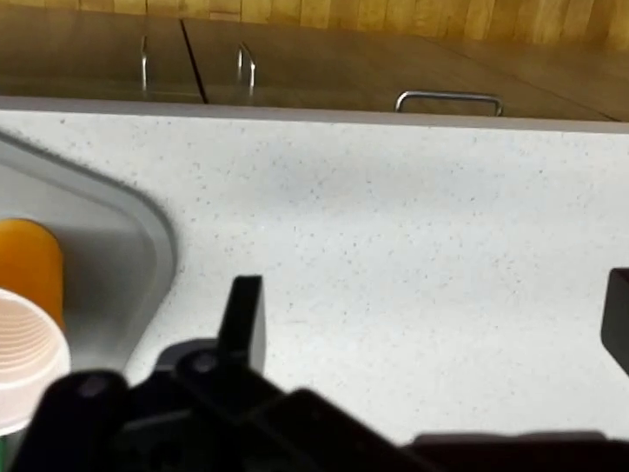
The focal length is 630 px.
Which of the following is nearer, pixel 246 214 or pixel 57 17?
pixel 246 214

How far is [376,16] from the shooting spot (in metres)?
1.351

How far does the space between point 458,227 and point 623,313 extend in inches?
13.54

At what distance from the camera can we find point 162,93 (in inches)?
23.47

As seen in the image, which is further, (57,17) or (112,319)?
(57,17)

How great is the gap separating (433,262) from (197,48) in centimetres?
49.0

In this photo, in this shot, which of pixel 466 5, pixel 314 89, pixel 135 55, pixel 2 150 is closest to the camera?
pixel 2 150

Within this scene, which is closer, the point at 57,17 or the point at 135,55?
the point at 135,55

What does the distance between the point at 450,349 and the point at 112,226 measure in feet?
0.974

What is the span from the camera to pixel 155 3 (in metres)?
1.241

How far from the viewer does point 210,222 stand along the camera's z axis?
44.4 cm

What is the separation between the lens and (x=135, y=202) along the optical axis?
0.411 meters

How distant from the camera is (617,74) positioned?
989 mm

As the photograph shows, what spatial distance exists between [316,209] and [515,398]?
28.2 cm

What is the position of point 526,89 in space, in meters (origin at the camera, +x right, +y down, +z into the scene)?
(0.268, -0.185, 0.796)

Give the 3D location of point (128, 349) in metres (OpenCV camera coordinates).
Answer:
(-0.132, 0.080, 0.452)

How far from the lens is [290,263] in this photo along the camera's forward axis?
473 mm

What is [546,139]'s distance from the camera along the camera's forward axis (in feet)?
1.559

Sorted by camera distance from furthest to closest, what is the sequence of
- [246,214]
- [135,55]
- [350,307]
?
[135,55]
[350,307]
[246,214]

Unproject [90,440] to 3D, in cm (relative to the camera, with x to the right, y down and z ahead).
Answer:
(-3.3, 3.0, 9.4)

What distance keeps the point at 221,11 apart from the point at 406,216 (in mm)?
947

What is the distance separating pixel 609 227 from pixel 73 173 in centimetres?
41.6

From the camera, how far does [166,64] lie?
2.361 ft
